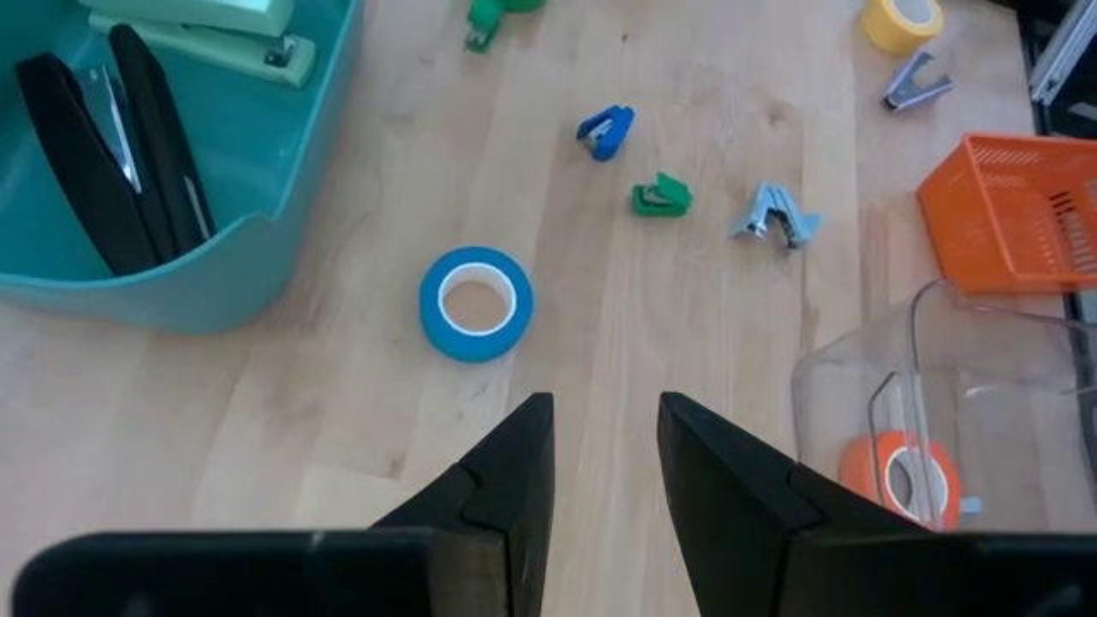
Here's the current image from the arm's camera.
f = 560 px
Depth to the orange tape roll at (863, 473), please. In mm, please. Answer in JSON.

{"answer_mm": 334}

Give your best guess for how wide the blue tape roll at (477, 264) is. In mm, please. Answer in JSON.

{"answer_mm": 60}

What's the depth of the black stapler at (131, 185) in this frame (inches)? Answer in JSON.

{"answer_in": 10.8}

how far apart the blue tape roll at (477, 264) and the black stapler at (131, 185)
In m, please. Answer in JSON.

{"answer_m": 0.177}

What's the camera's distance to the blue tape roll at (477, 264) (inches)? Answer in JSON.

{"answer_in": 12.2}

